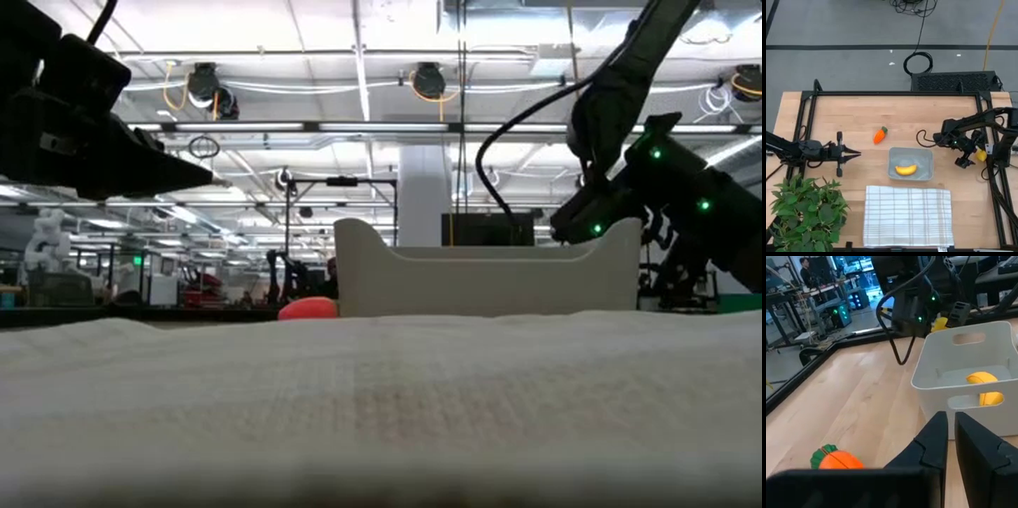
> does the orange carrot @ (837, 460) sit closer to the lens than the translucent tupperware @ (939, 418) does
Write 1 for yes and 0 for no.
0
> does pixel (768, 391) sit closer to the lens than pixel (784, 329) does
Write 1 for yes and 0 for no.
1
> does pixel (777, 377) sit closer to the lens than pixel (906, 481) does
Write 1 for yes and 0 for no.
0
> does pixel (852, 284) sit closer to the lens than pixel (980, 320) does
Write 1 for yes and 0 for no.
0
